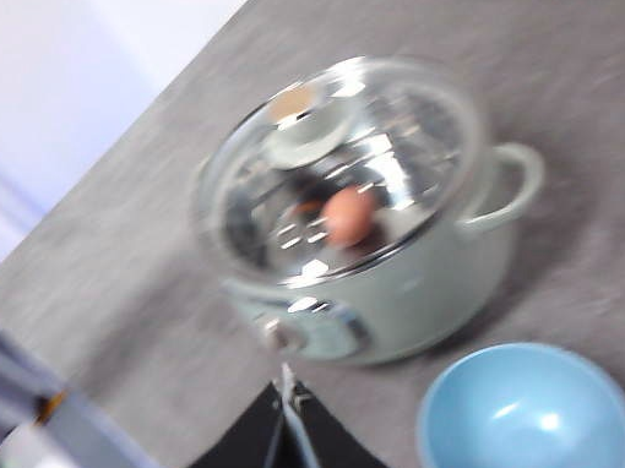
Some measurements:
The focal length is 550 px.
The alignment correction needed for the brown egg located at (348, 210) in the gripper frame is 52 mm to the right and 34 mm down.
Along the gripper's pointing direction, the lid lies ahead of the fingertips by 401 mm.
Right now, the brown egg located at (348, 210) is 343 mm from the gripper tips.
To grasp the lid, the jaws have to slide right.
